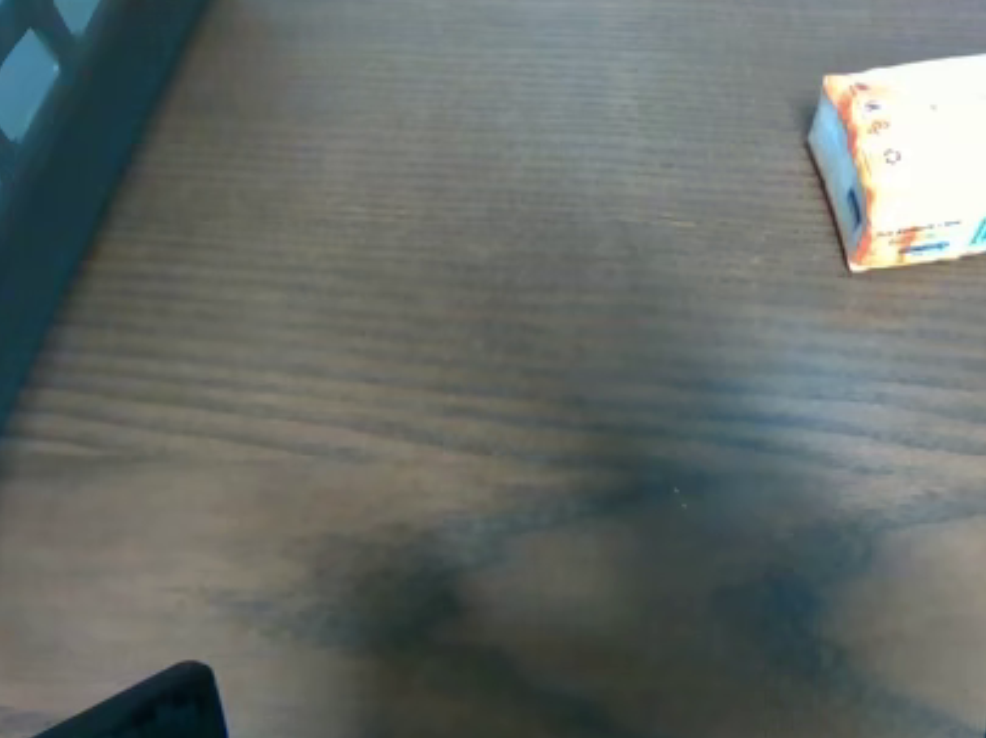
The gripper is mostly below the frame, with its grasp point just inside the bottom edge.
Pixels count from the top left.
### I need to line up with the small cube. How far sideways? Answer in centimeters. Count right as positive.
9.7

### What's the along-axis gap between the gripper tips and the small cube? Answer in centimeters.
15.0

